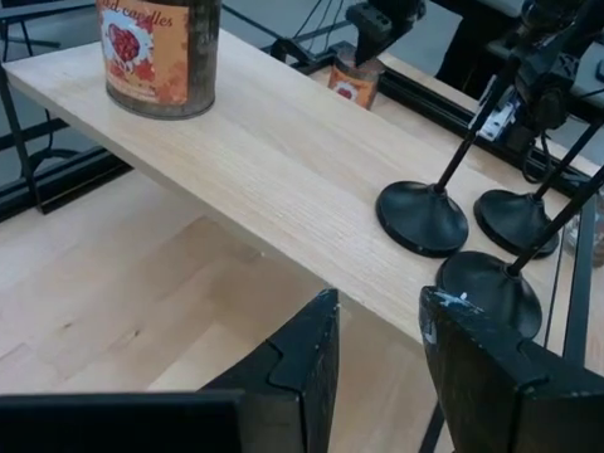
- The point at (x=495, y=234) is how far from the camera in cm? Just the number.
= 28.2
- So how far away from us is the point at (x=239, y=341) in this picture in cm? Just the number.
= 35.0
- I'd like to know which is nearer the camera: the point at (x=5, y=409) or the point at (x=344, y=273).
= point at (x=5, y=409)
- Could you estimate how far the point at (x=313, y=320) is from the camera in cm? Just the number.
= 8.4
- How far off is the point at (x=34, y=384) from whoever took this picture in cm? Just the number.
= 29.8
